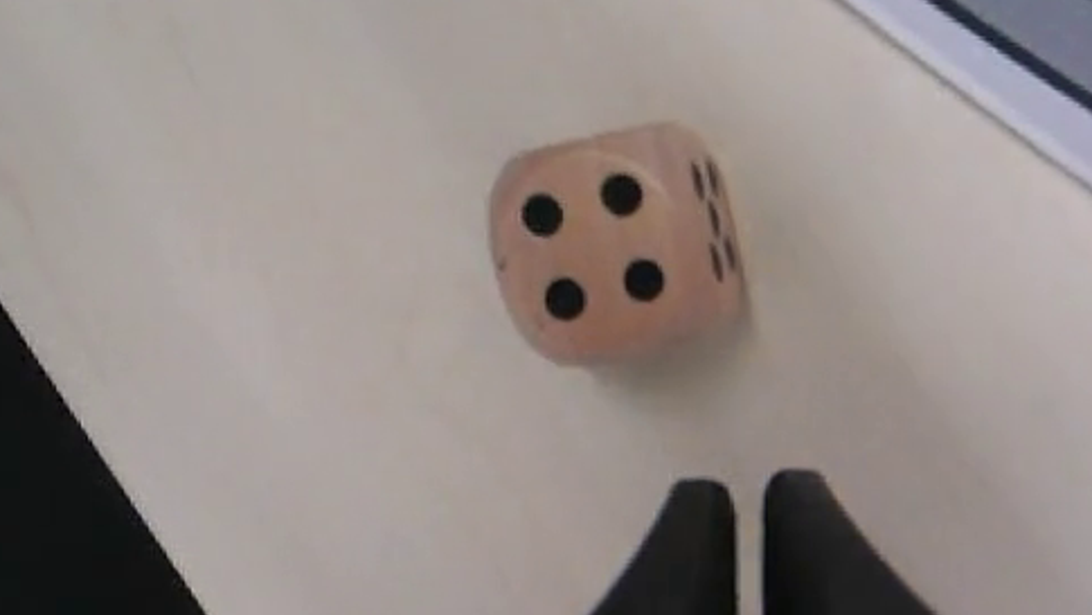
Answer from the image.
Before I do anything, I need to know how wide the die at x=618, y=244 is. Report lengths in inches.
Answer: 1.4
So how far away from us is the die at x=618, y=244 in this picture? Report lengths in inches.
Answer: 6.1
